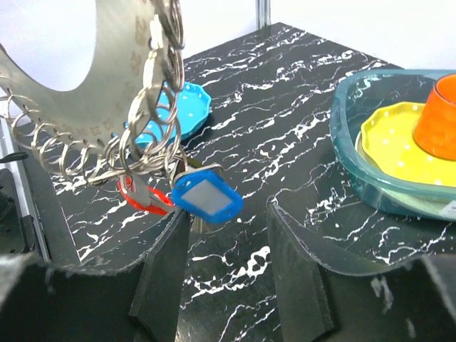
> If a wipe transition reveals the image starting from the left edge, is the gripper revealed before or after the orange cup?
before
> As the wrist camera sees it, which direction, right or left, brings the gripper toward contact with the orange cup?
right
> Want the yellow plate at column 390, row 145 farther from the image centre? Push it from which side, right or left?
left
